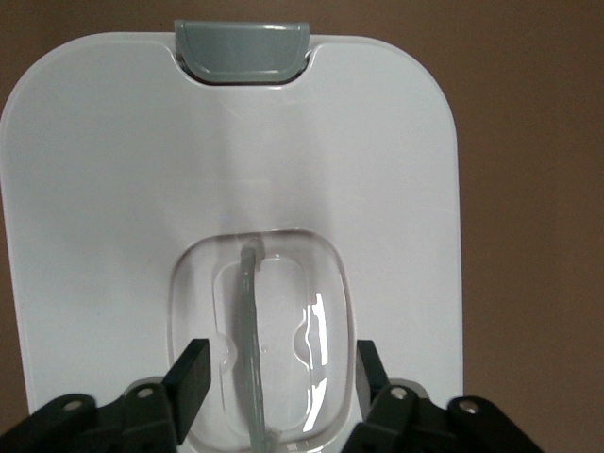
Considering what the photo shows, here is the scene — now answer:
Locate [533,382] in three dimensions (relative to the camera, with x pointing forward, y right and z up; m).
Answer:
(0.404, 0.255, -0.170)

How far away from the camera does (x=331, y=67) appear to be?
186 millimetres

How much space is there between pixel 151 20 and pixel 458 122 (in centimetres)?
30.0

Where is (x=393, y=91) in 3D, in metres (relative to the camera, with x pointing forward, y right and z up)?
(0.193, 0.047, 0.074)

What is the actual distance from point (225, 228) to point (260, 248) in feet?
0.07

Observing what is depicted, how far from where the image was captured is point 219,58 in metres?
0.17

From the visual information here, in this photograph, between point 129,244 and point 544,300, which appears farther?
point 544,300

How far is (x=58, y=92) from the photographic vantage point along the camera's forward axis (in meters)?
0.17

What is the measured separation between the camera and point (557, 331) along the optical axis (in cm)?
40.5

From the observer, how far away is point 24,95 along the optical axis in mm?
165

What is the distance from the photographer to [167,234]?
181 mm

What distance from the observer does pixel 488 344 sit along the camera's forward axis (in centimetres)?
39.0

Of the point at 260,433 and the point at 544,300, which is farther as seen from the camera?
the point at 544,300

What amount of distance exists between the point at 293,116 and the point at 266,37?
39 millimetres

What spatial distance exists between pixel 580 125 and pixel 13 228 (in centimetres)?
50.1

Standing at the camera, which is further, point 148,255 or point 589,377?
point 589,377

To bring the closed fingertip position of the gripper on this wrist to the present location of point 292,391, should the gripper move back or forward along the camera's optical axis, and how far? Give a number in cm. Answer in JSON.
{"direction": "forward", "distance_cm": 3.7}

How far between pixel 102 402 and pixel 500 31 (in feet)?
1.50

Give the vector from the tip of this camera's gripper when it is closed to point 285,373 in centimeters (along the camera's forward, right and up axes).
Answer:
(3.5, 0.0, -1.6)

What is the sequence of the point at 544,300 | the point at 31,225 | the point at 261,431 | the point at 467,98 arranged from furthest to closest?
the point at 544,300 → the point at 467,98 → the point at 261,431 → the point at 31,225

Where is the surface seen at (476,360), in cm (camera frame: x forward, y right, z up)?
(38.8, 18.3, -13.8)

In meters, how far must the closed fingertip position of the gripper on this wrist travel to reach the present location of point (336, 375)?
0.05

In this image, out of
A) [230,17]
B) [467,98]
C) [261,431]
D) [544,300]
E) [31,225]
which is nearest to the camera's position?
[31,225]

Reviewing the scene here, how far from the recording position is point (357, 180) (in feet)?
0.64

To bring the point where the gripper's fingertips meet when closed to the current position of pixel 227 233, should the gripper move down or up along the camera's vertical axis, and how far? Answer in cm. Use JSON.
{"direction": "up", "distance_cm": 6.1}

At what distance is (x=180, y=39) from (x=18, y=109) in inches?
3.15

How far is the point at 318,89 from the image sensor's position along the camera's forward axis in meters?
0.18
